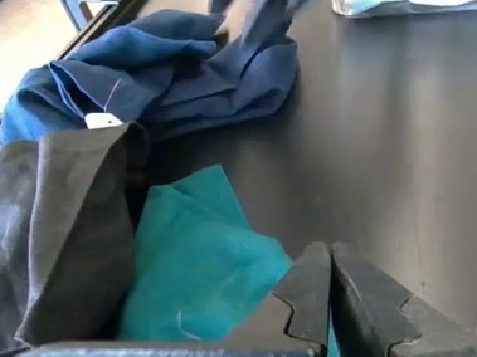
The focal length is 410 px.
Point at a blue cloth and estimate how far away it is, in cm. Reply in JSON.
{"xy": [150, 74], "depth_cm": 32.5}
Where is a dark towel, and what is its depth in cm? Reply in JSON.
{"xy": [10, 243], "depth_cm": 22.4}
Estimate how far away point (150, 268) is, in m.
0.25
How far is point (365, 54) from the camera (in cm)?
41.0
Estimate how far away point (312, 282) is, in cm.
7.9
